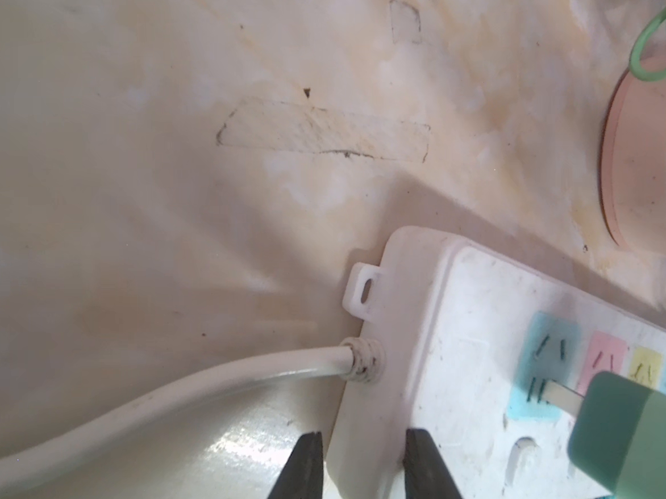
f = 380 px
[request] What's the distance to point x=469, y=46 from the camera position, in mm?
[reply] Close to 130 millimetres.
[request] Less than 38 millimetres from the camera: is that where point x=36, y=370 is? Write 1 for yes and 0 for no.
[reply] 0
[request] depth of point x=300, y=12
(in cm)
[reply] Around 10.0 centimetres.
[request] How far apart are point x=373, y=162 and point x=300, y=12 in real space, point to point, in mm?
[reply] Looks like 43 millimetres.
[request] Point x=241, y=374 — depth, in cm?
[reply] Approximately 9.4 centimetres.
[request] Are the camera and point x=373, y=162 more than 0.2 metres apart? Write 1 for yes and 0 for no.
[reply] 0
